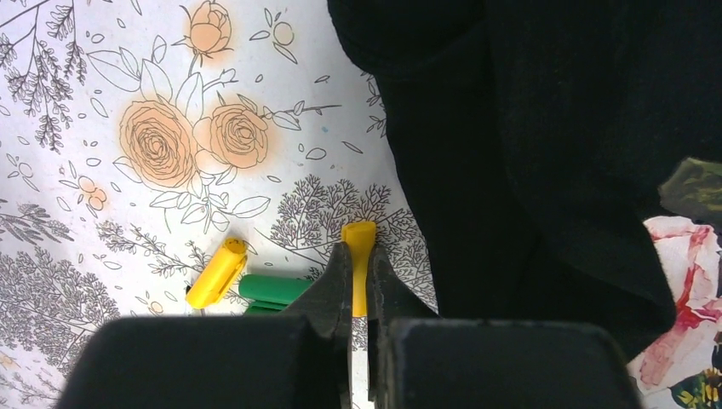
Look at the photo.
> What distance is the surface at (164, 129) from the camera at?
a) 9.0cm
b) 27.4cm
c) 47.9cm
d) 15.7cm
d) 15.7cm
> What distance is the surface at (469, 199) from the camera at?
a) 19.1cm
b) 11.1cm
b) 11.1cm
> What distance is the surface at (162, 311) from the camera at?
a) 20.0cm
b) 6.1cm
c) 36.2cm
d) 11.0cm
a) 20.0cm
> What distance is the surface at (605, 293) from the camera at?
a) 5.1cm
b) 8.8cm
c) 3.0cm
b) 8.8cm
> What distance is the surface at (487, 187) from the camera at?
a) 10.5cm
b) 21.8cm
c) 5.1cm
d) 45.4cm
a) 10.5cm
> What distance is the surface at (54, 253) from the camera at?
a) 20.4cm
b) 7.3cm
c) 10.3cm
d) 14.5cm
a) 20.4cm
